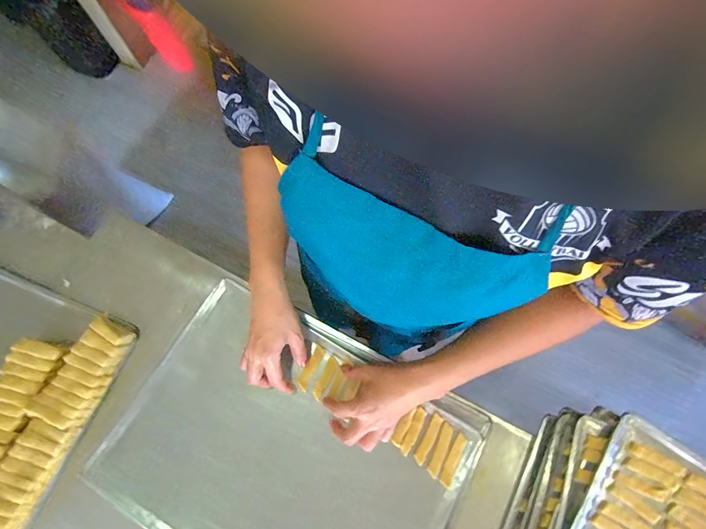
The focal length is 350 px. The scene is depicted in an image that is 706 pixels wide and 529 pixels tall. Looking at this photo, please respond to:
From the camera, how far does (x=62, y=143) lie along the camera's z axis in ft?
3.60

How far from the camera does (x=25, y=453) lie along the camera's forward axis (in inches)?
17.82

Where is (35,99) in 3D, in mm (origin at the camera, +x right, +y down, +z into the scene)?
(-962, -499, 1025)

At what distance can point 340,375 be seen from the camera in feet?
1.66

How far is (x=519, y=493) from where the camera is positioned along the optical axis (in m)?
0.47

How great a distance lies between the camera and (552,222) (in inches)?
8.07

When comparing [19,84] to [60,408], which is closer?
[60,408]

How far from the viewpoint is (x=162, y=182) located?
1392 millimetres

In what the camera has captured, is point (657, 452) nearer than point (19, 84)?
Yes

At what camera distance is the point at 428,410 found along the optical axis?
49.4 cm

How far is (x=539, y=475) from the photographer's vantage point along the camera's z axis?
47.0cm

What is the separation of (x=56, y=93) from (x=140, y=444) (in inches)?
47.99

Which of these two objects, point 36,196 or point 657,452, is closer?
point 657,452

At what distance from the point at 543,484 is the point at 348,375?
293 millimetres

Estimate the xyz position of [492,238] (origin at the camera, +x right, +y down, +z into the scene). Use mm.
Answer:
(87, -16, 220)

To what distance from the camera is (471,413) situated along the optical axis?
1.642ft

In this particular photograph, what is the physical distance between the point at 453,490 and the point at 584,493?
0.16m

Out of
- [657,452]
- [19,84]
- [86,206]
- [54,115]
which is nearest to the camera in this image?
[657,452]

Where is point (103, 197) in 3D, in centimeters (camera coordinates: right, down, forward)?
(-94.4, -25.2, 128.1)

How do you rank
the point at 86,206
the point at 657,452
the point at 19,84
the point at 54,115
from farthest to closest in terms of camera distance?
the point at 86,206 → the point at 54,115 → the point at 19,84 → the point at 657,452

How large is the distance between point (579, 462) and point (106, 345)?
66.8 cm

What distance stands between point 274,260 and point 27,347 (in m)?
0.39

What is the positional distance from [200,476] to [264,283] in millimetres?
317
